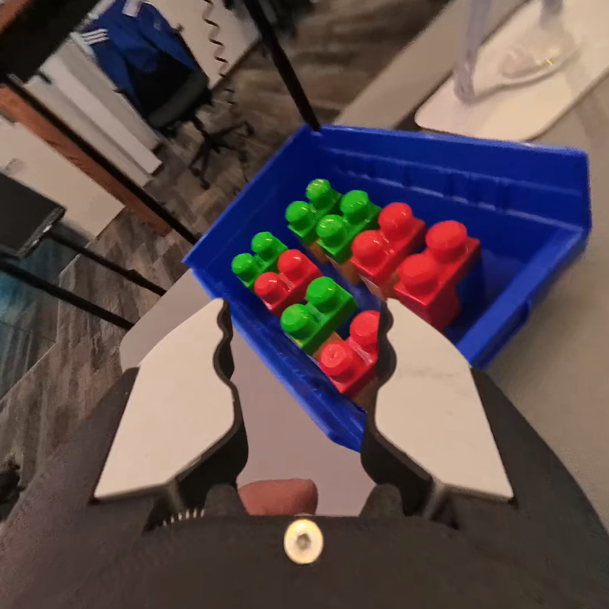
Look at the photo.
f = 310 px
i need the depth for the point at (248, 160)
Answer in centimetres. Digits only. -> 253.8
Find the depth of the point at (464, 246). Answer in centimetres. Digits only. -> 22.5
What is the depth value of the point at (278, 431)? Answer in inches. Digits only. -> 11.9
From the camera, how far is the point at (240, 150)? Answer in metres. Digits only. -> 2.704
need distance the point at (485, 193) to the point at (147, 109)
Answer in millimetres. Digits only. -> 2930
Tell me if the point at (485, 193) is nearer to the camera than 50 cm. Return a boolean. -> true
